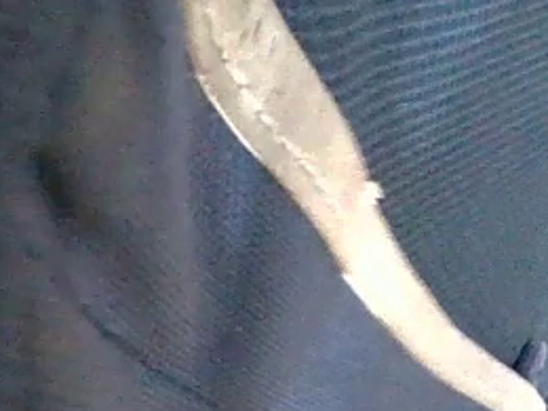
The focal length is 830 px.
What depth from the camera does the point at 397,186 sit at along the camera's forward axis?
0.404 feet

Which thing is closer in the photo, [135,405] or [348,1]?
[135,405]

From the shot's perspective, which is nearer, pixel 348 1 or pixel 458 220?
pixel 348 1

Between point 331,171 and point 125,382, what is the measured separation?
1.62 inches

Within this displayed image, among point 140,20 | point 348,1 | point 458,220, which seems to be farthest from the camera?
point 458,220

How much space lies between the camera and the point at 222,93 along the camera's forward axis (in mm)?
81

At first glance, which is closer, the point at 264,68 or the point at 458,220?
the point at 264,68

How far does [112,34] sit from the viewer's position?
0.215ft

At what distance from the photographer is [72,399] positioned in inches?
2.64

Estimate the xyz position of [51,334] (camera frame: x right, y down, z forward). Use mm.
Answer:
(-18, 10, 65)

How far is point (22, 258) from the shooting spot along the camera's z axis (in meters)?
0.063

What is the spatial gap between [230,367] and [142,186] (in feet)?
0.101

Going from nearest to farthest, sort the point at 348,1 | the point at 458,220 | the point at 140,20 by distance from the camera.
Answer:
the point at 140,20 < the point at 348,1 < the point at 458,220

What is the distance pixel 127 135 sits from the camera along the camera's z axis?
0.224ft

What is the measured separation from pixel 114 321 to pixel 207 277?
1.5 centimetres

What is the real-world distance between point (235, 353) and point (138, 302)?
21 mm

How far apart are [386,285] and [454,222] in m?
0.022

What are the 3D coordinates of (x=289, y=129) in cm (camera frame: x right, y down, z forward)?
(0.1, -0.8, 9.3)

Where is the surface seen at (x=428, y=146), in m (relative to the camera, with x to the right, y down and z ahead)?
(0.022, -0.008, 0.126)

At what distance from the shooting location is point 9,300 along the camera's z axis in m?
0.062

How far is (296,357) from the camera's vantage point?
0.346ft

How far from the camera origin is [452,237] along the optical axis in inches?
5.63
